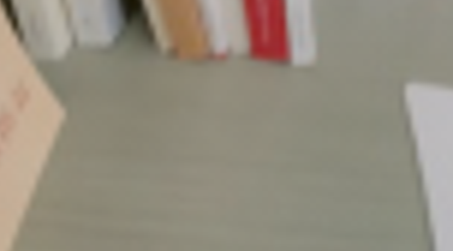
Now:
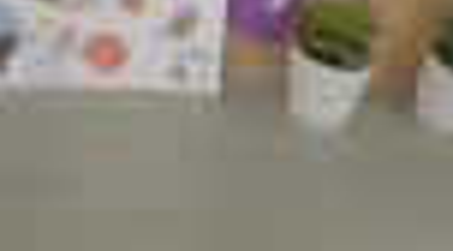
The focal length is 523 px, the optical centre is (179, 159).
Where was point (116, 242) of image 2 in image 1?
out of view
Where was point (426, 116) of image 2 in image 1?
out of view
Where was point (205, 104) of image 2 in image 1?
out of view
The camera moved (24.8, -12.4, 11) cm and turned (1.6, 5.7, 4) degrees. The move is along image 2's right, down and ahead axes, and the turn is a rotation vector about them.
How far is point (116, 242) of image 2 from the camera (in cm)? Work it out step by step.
Same point in image 1: out of view, so can't triangulate
Depth by eye ~ 29.8 cm
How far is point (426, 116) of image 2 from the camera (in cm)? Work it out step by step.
Same point in image 1: out of view, so can't triangulate
Depth by eye ~ 36.8 cm
